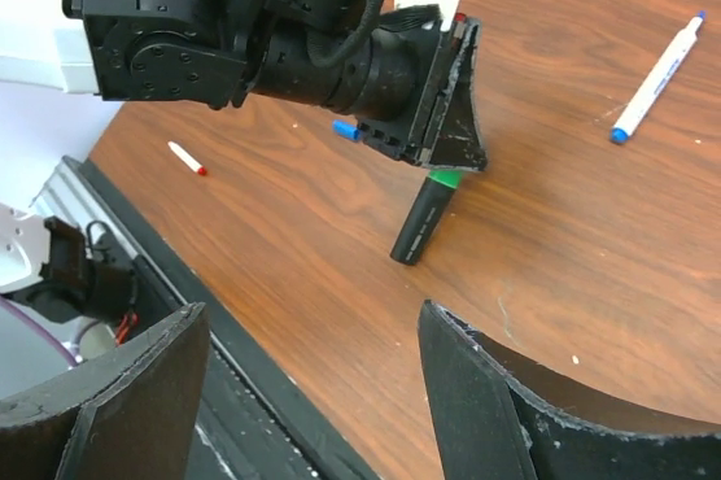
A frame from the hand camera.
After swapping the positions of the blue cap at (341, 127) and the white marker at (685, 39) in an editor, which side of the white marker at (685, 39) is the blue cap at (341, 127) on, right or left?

right

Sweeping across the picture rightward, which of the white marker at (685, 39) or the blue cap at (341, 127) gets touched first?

the blue cap

